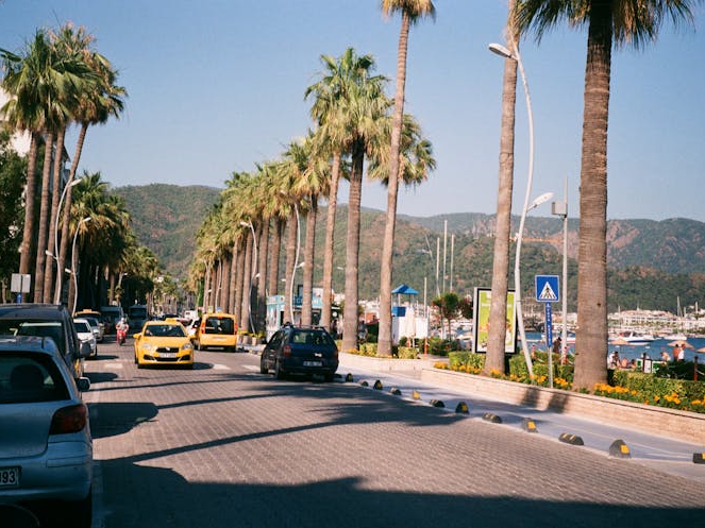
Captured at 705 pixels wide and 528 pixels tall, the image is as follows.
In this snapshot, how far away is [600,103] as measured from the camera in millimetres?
20489

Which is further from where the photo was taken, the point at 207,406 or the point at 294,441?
the point at 207,406

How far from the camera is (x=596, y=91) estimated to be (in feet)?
67.5

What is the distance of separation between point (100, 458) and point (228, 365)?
2235 centimetres

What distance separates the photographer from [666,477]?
11560 mm

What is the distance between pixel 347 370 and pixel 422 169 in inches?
492

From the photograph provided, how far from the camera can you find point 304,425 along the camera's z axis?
15236 mm

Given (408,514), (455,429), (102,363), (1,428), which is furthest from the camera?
(102,363)

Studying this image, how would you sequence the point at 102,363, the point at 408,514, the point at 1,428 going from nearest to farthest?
the point at 1,428
the point at 408,514
the point at 102,363

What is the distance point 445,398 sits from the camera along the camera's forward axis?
76.8 feet

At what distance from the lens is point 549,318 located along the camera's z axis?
67.8 ft

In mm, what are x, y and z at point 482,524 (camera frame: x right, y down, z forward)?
(1149, 2306, 7825)

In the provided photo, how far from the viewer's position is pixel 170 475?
33.1 feet

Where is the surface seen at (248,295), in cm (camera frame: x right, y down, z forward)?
(-840, 257, 7146)

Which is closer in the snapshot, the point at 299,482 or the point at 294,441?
the point at 299,482

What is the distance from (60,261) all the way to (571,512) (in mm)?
50470

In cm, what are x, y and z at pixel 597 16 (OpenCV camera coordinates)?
(578, -585, 2085)

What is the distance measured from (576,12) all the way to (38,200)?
54.8 metres

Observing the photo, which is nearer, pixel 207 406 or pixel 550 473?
pixel 550 473

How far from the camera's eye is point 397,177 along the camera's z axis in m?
36.6

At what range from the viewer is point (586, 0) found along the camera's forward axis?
68.2 ft

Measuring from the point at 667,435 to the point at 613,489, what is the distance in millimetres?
7078

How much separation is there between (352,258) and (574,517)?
32087 mm
